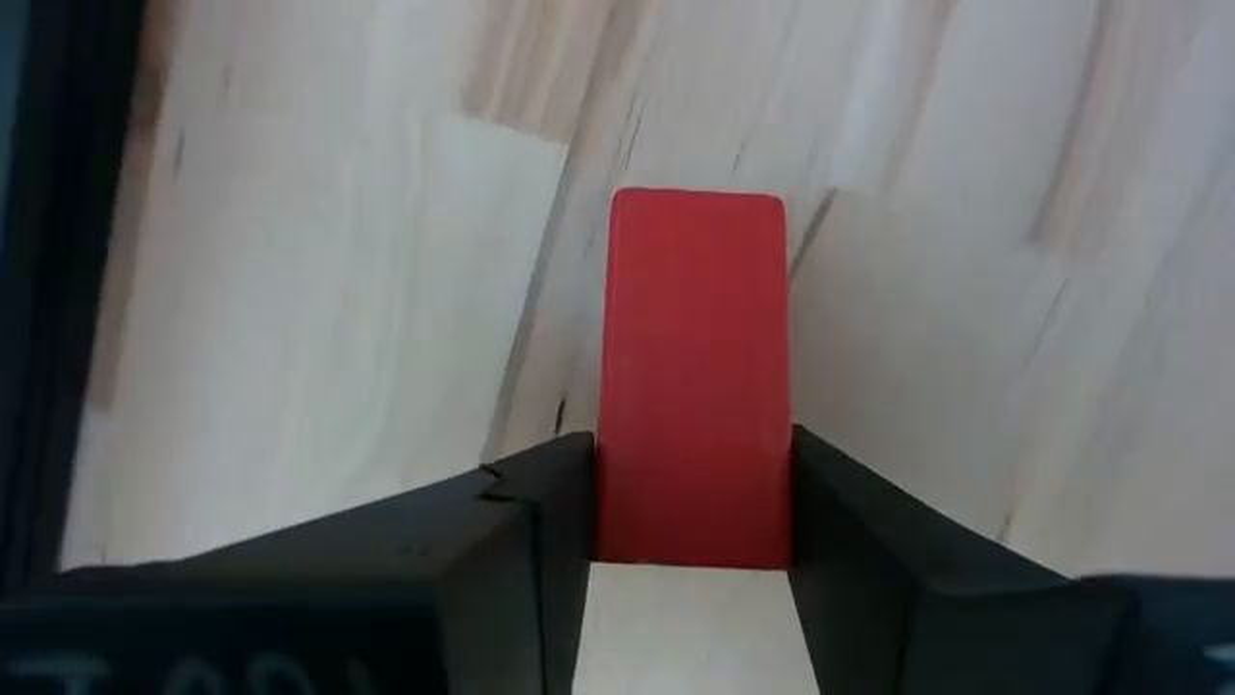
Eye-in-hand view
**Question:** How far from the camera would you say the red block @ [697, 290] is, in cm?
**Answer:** Roughly 10.0 centimeters from the viewpoint.

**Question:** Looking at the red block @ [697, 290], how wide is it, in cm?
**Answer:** 2.8 centimeters wide.

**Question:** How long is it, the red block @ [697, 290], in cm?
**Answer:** My estimate is 5.7 centimeters.

